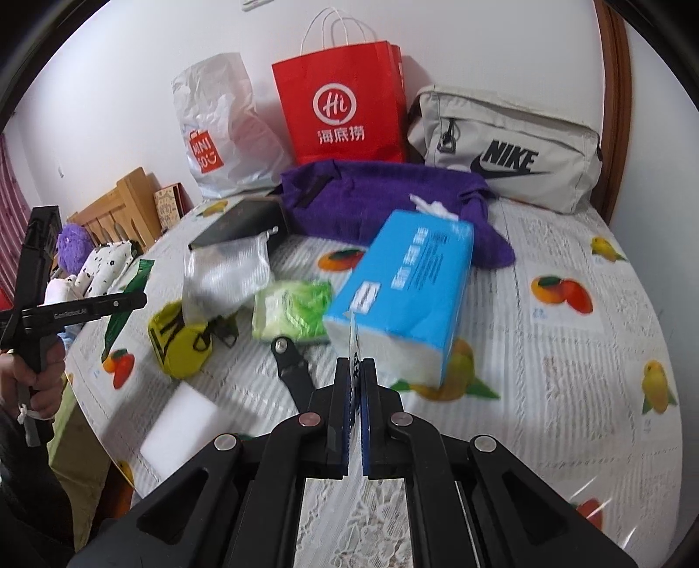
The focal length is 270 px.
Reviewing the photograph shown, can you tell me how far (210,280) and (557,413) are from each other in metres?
0.342

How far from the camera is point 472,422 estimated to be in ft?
0.547

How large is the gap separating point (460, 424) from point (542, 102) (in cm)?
63.5

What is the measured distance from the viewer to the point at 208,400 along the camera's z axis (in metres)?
0.173

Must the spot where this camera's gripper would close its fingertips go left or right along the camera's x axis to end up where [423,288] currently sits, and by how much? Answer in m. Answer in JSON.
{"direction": "right", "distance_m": 0.047}

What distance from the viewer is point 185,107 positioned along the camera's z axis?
35.9 centimetres

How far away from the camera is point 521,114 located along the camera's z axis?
0.978 ft

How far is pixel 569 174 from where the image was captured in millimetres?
302

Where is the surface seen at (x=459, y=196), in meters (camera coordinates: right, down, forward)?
(0.149, -0.145, 0.347)

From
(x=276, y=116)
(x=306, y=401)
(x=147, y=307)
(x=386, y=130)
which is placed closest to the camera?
(x=306, y=401)

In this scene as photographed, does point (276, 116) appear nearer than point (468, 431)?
No

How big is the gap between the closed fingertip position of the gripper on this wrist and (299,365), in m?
0.098

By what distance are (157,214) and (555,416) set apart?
1.223 metres

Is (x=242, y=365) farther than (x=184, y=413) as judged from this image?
Yes

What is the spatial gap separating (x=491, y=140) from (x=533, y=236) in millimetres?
170

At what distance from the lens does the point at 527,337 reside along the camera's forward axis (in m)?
0.207

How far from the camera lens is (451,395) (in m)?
0.185

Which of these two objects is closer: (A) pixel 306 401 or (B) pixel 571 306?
(A) pixel 306 401

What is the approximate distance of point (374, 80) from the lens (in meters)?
0.355

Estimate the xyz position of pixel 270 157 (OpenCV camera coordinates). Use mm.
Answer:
(-178, -293, 490)

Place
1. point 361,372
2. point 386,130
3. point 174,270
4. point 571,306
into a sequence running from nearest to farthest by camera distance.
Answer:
point 361,372 < point 571,306 < point 174,270 < point 386,130

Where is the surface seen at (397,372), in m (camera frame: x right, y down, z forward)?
(0.032, 0.056, 0.195)

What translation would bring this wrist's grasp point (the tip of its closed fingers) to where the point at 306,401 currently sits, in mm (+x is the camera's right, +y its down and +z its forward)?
(-39, 44, 65)

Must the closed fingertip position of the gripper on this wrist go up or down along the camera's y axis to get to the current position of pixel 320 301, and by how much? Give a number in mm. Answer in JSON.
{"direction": "up", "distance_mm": 33}

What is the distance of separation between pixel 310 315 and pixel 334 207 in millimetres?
235

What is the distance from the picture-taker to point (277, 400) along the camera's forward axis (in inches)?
7.92

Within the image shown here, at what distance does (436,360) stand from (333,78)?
48.7cm
